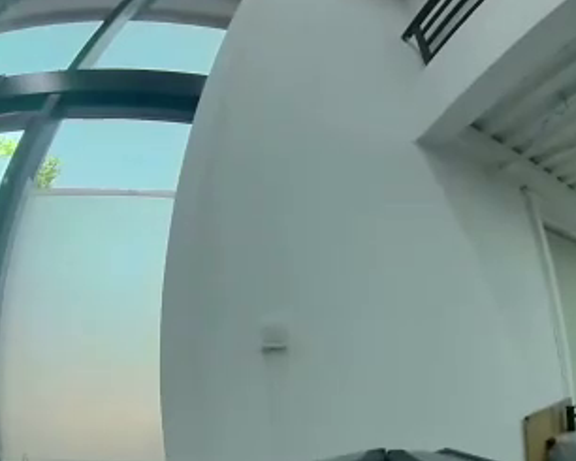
which one closer to camera, the spot at (311, 132) or the spot at (302, 260)?
The spot at (302, 260) is in front.

How far is the spot at (288, 106) from where the picture was taken? [millimeters]
Maybe 1451 millimetres.

depth of the spot at (123, 365)
[millimeters]
Roughly 1113 millimetres.

How far is the spot at (232, 405) from where the picture was taken? [millimeters]
The camera is 827 millimetres from the spot at (232, 405).

Estimate how far from the lens the spot at (398, 384) is. [millimeters]
The depth is 949 millimetres.

What is the distance between the camera and the spot at (330, 362)? [millimeters]
Around 948 millimetres.

How far is the spot at (302, 260) located from the spot at (232, 405)? [millimeters]
~573 millimetres

